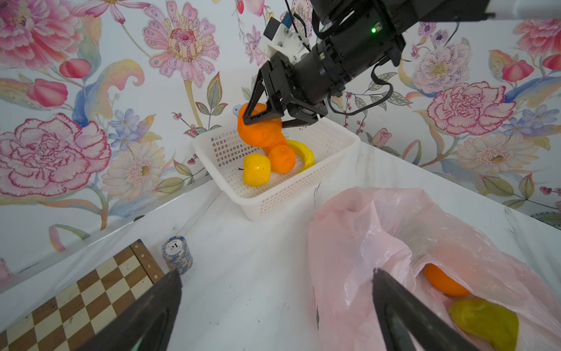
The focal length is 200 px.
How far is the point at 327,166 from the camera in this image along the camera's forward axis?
459mm

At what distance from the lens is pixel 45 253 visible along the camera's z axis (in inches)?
14.92

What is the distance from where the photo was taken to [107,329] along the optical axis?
62 millimetres

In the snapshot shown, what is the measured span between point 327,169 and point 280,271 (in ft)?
0.798

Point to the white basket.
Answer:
(286, 194)

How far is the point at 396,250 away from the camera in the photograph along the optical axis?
0.243 metres

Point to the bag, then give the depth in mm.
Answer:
[364, 231], 239 mm

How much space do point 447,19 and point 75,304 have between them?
53.2cm

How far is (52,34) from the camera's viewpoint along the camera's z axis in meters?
0.273

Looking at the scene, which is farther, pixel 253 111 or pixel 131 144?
pixel 131 144

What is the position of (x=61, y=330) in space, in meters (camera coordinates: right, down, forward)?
(-0.291, 0.192, 0.261)

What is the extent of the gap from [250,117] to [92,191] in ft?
1.191

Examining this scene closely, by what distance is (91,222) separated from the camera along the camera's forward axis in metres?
0.413

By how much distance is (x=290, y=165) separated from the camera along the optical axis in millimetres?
508

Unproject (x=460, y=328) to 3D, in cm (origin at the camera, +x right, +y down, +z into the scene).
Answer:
(26.2, 20.8, 29.8)

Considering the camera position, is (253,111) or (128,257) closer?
(253,111)

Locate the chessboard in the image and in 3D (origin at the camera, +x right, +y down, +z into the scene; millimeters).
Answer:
(74, 304), at (-297, 173, 283)

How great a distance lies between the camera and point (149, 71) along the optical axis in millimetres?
373

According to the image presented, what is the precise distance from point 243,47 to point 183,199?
38.1 cm

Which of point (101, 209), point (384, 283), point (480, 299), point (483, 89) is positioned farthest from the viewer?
point (483, 89)
